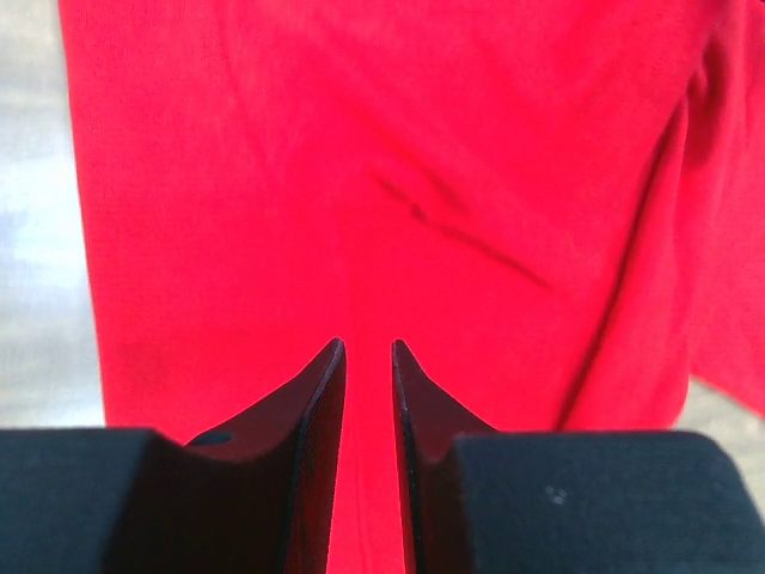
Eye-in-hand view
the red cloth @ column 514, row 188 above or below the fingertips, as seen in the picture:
Above
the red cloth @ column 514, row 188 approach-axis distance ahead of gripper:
94 mm
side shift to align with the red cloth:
Right 66 mm
